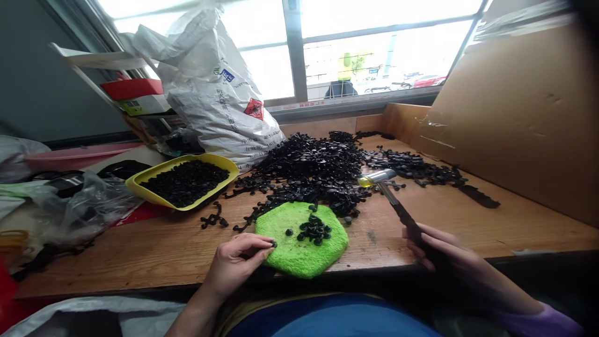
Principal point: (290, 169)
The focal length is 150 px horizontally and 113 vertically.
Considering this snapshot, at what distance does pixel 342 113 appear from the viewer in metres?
0.811

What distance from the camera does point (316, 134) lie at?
922 mm

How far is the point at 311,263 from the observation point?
24.6 cm

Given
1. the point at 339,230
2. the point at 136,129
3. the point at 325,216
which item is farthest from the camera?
the point at 136,129

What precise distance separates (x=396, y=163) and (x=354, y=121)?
497mm

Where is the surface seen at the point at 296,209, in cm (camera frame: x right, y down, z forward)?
(1.5, 13.1, 36.2)

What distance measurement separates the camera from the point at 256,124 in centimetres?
53.7

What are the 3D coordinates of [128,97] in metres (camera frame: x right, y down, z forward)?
(-0.570, -0.340, 0.517)

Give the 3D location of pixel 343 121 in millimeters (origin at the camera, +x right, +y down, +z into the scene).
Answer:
(308, -371, 849)

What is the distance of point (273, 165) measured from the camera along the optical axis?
1.814ft

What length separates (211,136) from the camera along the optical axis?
514 millimetres

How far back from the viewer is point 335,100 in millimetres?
770

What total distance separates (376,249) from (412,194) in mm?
236

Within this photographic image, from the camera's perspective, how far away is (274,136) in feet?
1.993

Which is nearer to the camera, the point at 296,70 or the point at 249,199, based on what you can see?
the point at 249,199

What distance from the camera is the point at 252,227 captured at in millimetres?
363

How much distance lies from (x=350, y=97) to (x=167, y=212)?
1.012m

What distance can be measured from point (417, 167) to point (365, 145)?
0.286 meters

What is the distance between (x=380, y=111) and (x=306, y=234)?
91.9cm

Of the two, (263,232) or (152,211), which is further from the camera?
(152,211)

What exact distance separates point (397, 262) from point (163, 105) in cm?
87.7

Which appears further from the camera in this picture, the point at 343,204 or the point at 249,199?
the point at 249,199

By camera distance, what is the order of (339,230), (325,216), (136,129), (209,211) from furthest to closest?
(136,129) → (209,211) → (325,216) → (339,230)
